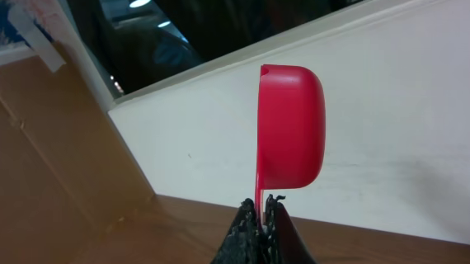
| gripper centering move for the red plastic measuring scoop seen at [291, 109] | 13 millimetres right, then 39 millimetres up |
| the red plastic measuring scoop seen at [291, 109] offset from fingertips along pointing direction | 18 millimetres |
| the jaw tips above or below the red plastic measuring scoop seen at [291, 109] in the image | below |
